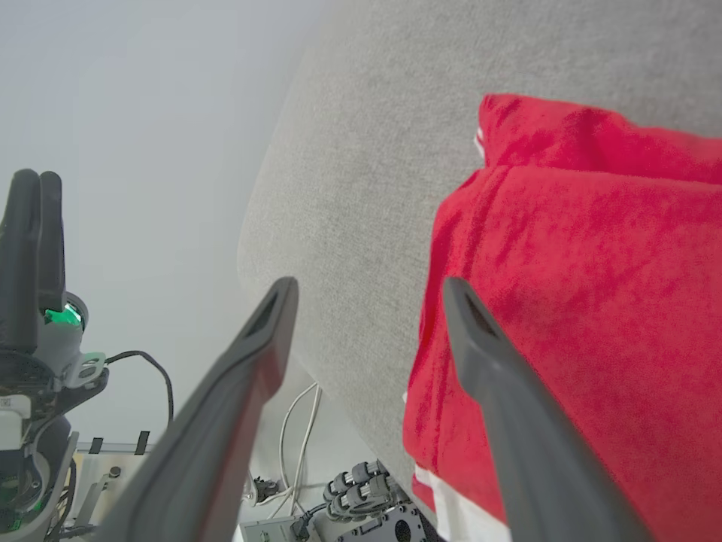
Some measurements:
What is the distance between the camera and the point at <644, 56>? Give it in cm. A rough figure will do.
Answer:
About 14cm
I want to know how far the point at <451, 184> is from the camera. Give it in cm. A rough figure will do.
Answer:
About 20cm
Please determine how far apart the point at <523, 159> and the point at <324, 296> are. Give it in cm. A rough figure will do.
Answer:
About 18cm
Is the point at <191, 431> located more distant from the camera compared to the point at <523, 159>? Yes or no?
Answer:
No
Depth estimate for the point at <374, 245>, please. Give it in cm. A rough figure will do.
Answer:
About 25cm
What's the range from the camera to the point at <324, 296>? Give it in cm. A rough figure will do.
Answer:
About 28cm
I want to know how far the point at <342, 310> is from the camera. Give it in cm. A rough figure will do.
Answer:
About 26cm
